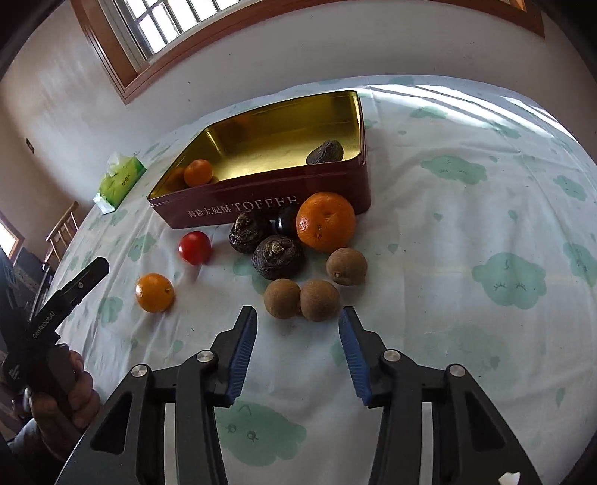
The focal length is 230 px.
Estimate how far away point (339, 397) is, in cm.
10.9
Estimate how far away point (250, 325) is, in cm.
10.5
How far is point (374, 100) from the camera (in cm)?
30.3
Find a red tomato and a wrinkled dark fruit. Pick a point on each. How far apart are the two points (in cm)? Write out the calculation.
Red tomato: pixel (193, 248), depth ≈ 18.5 cm
Wrinkled dark fruit: pixel (278, 256), depth ≈ 15.5 cm
Gap in the image plane ≈ 7.8 cm
Depth gap = 18.5 − 15.5 = 3.0 cm
Distance = √(gap in the image plane² + depth gap²) = √(7.8² + 3.0²) = 8.4 cm
